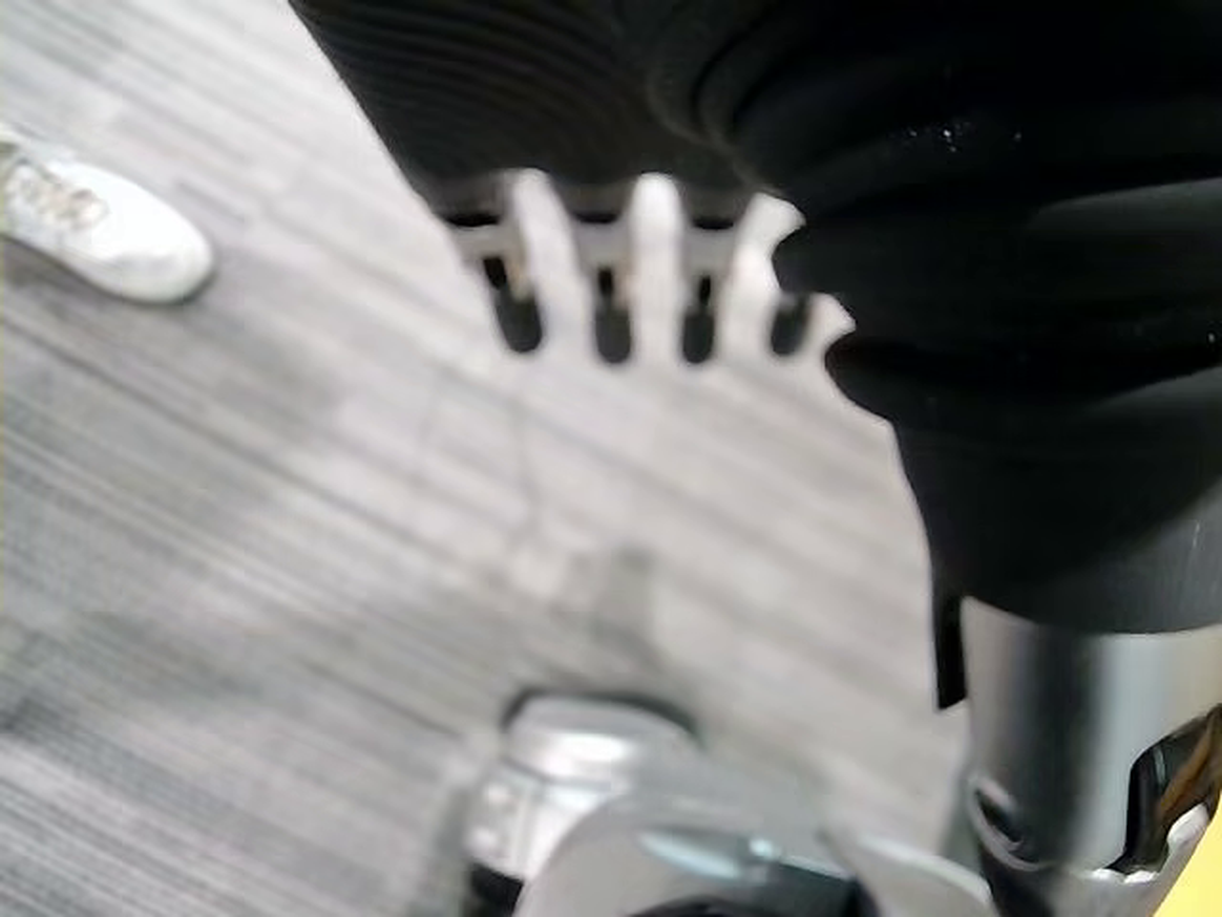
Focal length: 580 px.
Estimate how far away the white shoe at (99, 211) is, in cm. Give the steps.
Physical span ≈ 10.7 cm
Endpoints: (71, 270), (117, 176)
Span in pixels = sqrt((117 - 71)^2 + (270 - 176)^2) = 105 px
Depth = focal length * physical span / span in pixels = 580 * 10.7 / 105 = 59.1 cm
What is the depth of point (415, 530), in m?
0.556
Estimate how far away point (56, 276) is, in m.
0.548
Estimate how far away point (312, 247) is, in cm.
61.1
